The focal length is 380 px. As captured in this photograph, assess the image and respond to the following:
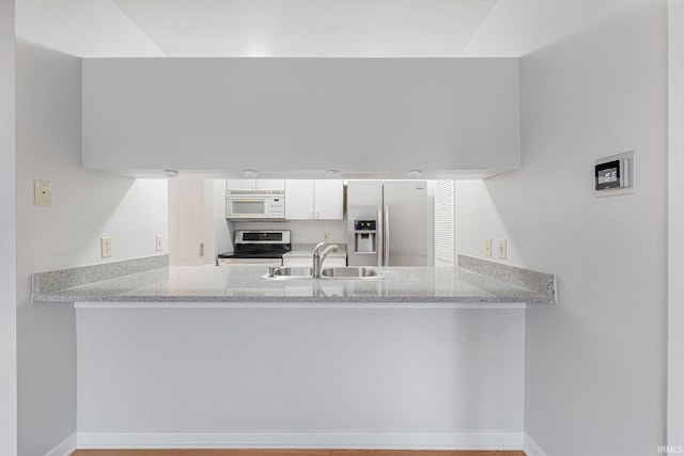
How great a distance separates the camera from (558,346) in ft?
5.70

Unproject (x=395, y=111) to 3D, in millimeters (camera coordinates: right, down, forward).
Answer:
(288, -622, 2041)

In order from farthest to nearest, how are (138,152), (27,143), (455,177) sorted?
(455,177) > (138,152) > (27,143)

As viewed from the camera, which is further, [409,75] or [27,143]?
[409,75]

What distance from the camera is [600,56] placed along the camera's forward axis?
4.62 ft

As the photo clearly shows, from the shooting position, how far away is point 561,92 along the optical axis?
166 centimetres

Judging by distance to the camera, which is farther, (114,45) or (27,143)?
(114,45)

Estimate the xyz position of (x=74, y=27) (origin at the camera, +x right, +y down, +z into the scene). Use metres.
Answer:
(-1.40, -1.05, 2.00)

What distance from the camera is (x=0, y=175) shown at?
1.17 m

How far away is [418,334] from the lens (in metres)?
2.11

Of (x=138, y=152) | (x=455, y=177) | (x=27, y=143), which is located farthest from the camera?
(x=455, y=177)

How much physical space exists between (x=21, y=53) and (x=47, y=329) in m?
1.25

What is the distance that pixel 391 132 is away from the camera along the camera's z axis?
6.70ft

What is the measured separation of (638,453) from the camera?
124 centimetres

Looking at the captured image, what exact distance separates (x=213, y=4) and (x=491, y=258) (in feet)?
7.51

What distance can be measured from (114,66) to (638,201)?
2403 mm

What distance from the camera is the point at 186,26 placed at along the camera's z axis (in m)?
2.58

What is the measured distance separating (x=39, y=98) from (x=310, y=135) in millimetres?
1256

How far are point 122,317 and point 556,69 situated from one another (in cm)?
249

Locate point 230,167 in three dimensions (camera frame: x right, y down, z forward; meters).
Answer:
(-0.59, -0.32, 2.03)

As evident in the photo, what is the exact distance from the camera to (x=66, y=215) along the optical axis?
191 centimetres

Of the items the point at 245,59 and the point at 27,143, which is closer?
the point at 27,143

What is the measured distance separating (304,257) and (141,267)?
7.22 feet
